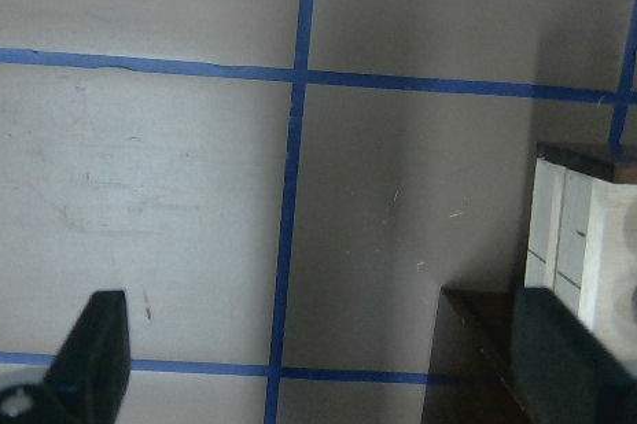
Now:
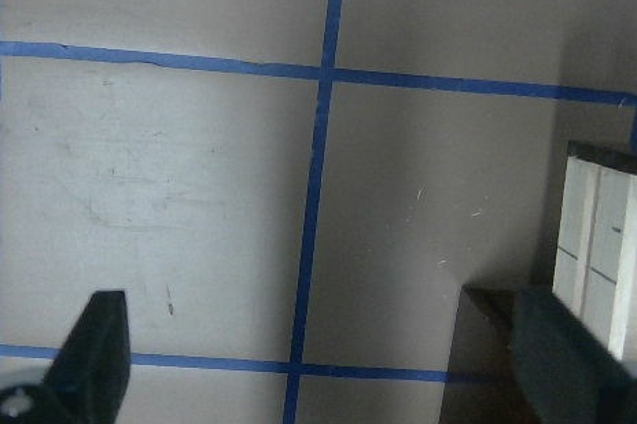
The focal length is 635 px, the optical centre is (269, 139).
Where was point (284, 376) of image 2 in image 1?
[264, 379]
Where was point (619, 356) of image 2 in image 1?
hidden
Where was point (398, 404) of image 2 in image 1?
[379, 406]
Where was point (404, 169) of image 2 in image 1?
[380, 171]
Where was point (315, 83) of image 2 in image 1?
[288, 85]
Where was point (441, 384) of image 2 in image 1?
[422, 387]
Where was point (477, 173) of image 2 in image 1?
[454, 174]
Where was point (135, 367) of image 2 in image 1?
hidden
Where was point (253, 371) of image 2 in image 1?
[232, 374]
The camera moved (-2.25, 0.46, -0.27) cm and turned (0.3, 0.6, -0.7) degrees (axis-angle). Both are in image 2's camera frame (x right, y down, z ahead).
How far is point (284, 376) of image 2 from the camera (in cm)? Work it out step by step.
Match in image 1: (264, 379)
Lens distortion: small
Without the rotation = (264, 379) rotated by (-0.3, -0.6, 0.7) degrees = (254, 383)
Parallax in x = 254 - 284 = -30 px
Pixels from centre = 254 - 269 = -15 px
Depth = (focal length * move right - pixels from centre * move ahead) / parallax = (635 * (-2.25) - (-15) * (-0.27)) / (-30) = (-1428.75 - 4.05) / (-30) = -1432.8 / (-30) = 47.8 cm
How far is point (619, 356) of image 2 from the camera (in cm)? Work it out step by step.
Match in image 1: hidden, so can't triangulate
Estimated depth ≈ 37.5 cm
